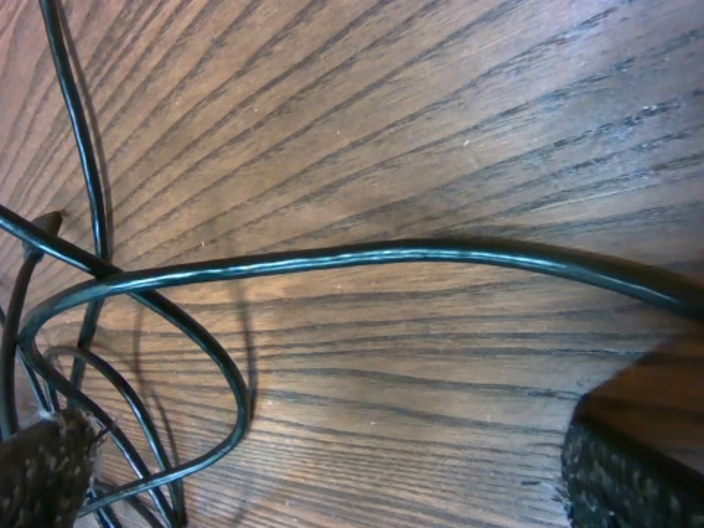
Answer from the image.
(1) Tell me the distance from the viewpoint to the point at x=528, y=449. Answer in a sentence.
Solution: I'd estimate 10.6cm.
(2) Which of the point at x=277, y=214 and the point at x=404, y=236 is at the greater distance from the camera? Tell me briefly.
Solution: Looks like the point at x=277, y=214.
(3) How far into the scene is the point at x=263, y=118, counting from the camera? Tell me briefly.
Solution: Looks like 12.2cm.
(4) the depth at the point at x=231, y=461? Tell me briefly.
Solution: Approximately 18.2cm.
(5) In this picture, how far from the camera is the point at x=448, y=367? Tell me briefly.
Solution: 11.2cm or so.
(6) What is the true 3D distance from the point at x=263, y=118 to the point at x=404, y=236? Tell me briefly.
Solution: Estimated: 4.9cm.
(7) What's the range from the camera to the point at x=305, y=339? Answer in a sentence.
Solution: The depth is 13.7cm.
